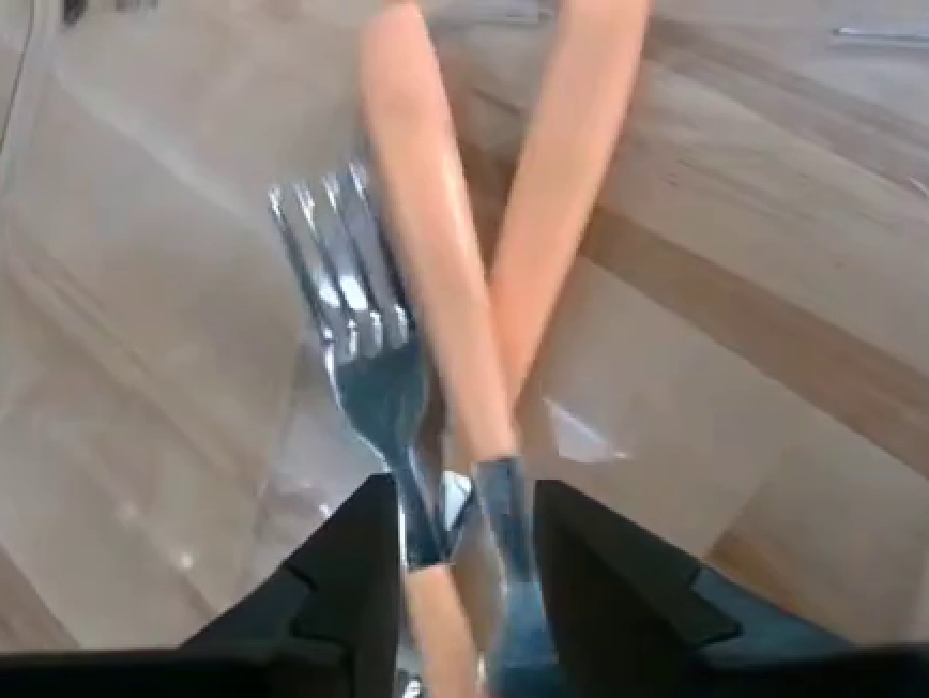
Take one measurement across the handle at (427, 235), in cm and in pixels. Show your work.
Actual span ≈ 1.6 cm
Edges: (399, 243), (474, 224)
Span in pixels = √((474 - 399)² + (243 - 224)²) = 77 px
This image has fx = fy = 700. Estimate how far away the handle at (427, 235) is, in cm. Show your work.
Distance = focal length × actual span / span in pixels = 700 × 1.6 / 77 = 14.5 cm
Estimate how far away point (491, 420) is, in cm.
13.7
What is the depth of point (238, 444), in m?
0.19
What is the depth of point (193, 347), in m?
0.20
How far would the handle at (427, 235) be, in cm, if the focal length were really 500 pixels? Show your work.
Distance = focal length × actual span / span in pixels = 500 × 1.6 / 77 = 10.4 cm
